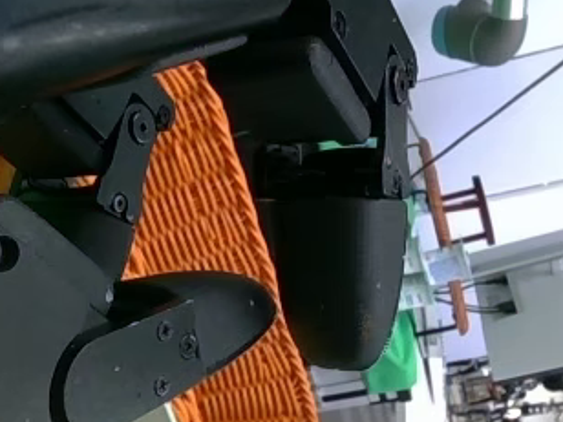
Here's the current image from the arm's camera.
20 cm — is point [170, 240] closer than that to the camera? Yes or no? No.
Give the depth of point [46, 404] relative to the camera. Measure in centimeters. 11.3
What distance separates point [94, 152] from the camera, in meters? 0.141
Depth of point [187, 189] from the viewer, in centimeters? 44.3
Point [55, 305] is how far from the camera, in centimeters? 11.4
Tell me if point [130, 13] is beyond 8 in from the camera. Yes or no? No.
